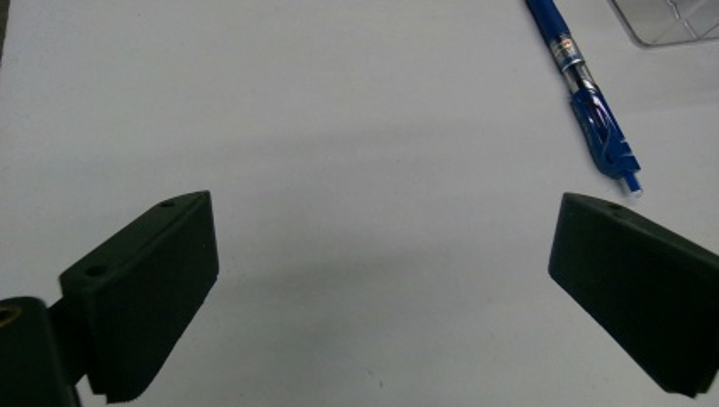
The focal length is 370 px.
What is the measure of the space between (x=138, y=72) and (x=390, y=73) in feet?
0.397

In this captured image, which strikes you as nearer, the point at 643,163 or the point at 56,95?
the point at 56,95

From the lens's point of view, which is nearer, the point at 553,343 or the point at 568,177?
the point at 553,343

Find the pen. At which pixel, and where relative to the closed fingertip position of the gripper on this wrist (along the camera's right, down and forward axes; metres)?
(585,94), offset (0.109, -0.064, 0.078)

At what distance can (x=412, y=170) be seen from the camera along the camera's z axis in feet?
0.558

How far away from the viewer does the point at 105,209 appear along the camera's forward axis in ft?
0.479

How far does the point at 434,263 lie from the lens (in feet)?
0.512

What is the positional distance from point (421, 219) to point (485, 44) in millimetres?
113

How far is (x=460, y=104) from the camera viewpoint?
0.187 metres

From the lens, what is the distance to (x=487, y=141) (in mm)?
182

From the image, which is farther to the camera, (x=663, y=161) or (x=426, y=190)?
(x=663, y=161)

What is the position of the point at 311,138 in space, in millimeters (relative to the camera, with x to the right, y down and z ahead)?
(-21, -30, 169)

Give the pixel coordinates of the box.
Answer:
[670, 21]

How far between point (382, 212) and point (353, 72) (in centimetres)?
7.6

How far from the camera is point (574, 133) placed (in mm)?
191

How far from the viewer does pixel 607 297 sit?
81 millimetres

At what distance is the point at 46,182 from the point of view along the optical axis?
14.7 centimetres

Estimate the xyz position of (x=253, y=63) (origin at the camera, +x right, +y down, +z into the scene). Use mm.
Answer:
(-51, -68, 180)

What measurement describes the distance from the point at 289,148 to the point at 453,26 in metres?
0.120
